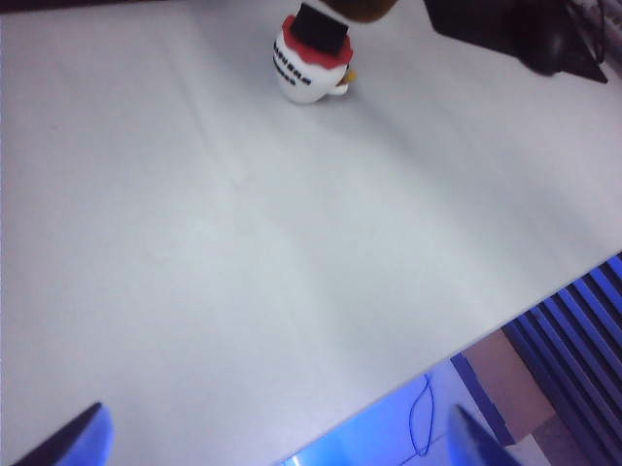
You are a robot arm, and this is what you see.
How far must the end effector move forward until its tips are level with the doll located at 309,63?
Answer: Looks like 244 mm.
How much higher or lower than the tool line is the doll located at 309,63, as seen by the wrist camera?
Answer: Nudge it 37 mm up.
